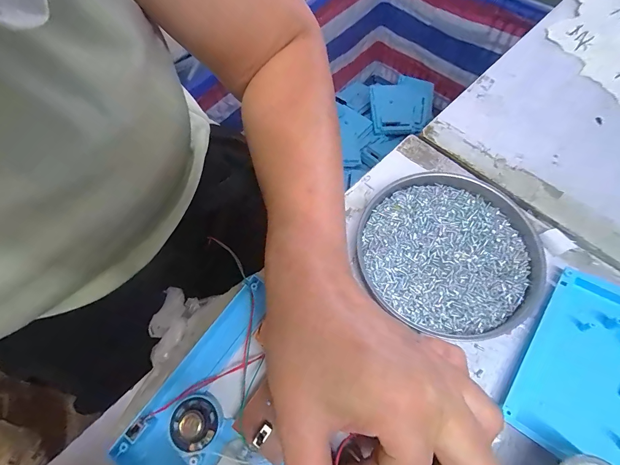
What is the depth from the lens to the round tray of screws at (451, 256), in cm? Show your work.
Opposite edges: (356, 256), (544, 256)
Real span parallel to the image plane: about 15.3 cm
Span in pixels = 544 - 356 = 188 px
Focal length: about 320 px
Depth = focal length * real span / span in pixels = 320 * 15.3 / 188 = 26.0 cm
